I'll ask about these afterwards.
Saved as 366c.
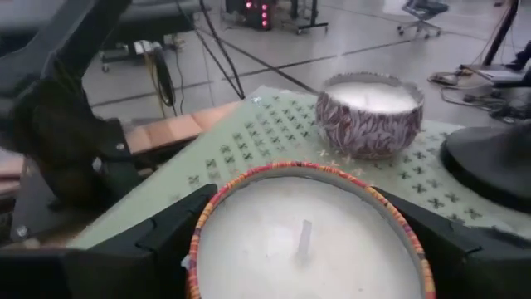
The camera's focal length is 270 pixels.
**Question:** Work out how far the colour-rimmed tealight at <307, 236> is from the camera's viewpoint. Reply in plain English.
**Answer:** 7.6 centimeters, roughly.

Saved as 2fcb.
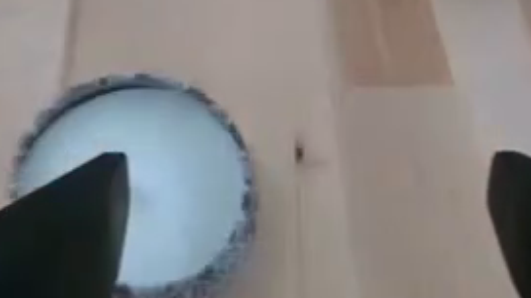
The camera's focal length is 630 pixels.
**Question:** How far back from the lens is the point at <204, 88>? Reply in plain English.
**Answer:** Depth: 20.5 centimeters.

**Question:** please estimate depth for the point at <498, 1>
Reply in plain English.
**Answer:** About 23.1 centimeters from the camera.

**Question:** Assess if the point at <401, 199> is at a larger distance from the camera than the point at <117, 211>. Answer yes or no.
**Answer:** yes

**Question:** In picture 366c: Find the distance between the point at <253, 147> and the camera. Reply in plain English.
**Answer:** About 17.0 centimeters.

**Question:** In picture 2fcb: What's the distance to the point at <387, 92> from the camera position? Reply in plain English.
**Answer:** Roughly 20.9 centimeters from the viewpoint.

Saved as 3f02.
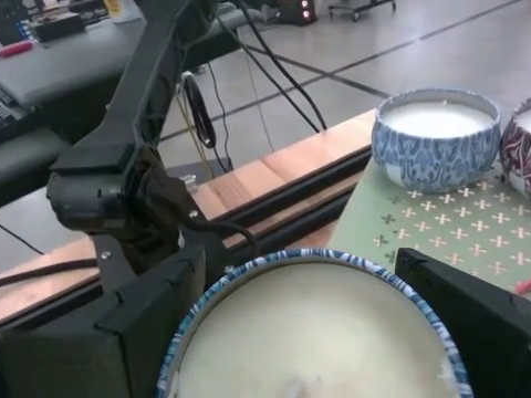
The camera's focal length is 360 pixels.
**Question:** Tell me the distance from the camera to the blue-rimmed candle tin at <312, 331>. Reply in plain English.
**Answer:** The camera is 7.6 centimeters from the blue-rimmed candle tin at <312, 331>.

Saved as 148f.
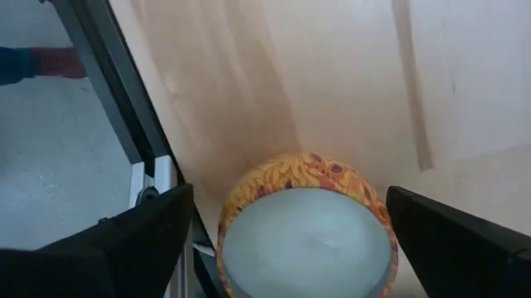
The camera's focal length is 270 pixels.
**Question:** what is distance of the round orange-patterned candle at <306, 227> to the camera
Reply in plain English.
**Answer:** Its depth is about 9.3 centimeters.

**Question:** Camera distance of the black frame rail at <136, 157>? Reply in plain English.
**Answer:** The black frame rail at <136, 157> sits about 11.5 centimeters away.

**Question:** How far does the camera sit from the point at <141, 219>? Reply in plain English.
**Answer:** Around 7.2 centimeters.

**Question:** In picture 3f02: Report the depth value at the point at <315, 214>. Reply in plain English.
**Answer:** Its depth is about 40.5 centimeters.

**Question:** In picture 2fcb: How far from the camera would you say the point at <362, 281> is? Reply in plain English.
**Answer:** I'd estimate 18.1 centimeters.

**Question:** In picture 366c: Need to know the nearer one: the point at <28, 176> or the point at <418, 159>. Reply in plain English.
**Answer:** The closer one is the point at <418, 159>.

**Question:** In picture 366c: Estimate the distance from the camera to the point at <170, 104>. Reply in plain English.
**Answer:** 114.5 centimeters, roughly.

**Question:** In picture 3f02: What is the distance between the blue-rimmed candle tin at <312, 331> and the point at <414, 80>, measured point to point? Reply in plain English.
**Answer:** It's about 296.4 centimeters.

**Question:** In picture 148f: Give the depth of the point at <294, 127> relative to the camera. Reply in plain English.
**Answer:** Approximately 10.6 centimeters.

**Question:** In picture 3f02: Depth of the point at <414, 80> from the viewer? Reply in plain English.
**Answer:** Roughly 266.9 centimeters from the viewpoint.

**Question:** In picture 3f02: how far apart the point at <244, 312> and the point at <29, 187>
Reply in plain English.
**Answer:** I'd say 59.5 centimeters.

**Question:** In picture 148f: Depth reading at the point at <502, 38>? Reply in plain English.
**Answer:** It's 9.1 centimeters away.

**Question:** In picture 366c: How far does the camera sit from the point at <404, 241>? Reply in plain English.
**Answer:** It's 7.2 centimeters away.

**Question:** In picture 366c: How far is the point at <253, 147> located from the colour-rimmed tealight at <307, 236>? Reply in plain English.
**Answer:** Around 10.0 centimeters, point to point.

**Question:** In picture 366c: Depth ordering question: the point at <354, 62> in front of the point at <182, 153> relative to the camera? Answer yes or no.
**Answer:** no

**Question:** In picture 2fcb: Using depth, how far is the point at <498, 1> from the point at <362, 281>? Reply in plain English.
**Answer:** I'd say 12.0 centimeters.

